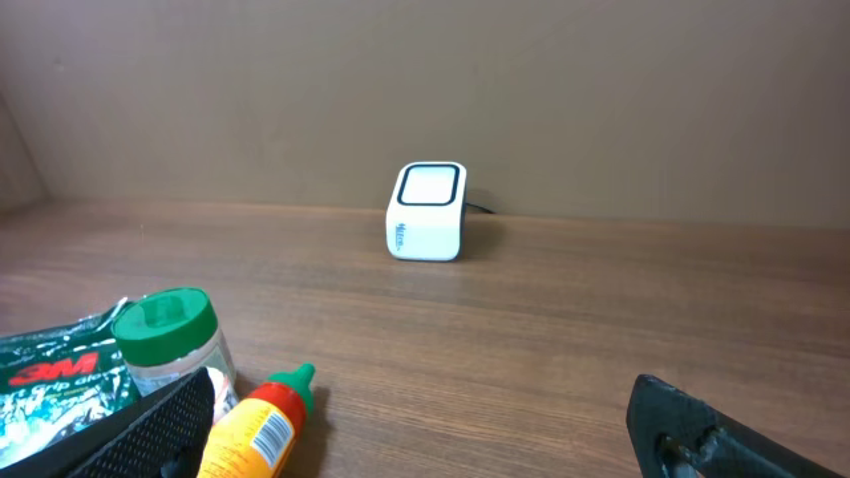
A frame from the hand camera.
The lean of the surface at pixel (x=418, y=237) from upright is 5°.
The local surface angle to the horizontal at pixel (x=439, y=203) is 20°.
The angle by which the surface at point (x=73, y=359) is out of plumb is 89°.
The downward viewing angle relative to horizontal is 26°.
